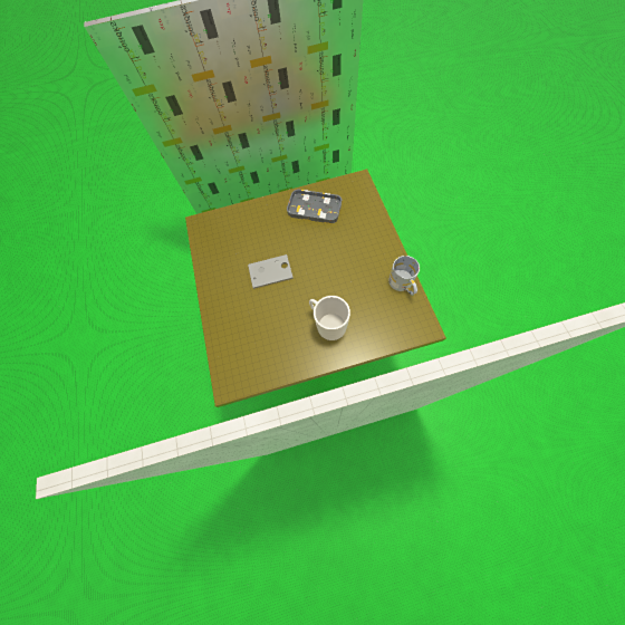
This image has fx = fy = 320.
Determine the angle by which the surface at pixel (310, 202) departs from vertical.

90 degrees

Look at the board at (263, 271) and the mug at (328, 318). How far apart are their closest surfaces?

13.6 centimeters

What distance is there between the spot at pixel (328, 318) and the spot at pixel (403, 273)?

28.4 centimeters

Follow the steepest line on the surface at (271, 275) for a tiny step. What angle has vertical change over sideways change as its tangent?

0 degrees

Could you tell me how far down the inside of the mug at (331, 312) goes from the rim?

11.4 centimeters

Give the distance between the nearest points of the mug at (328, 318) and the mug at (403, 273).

18.2 centimeters

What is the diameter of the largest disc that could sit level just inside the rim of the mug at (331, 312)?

9.2 centimeters

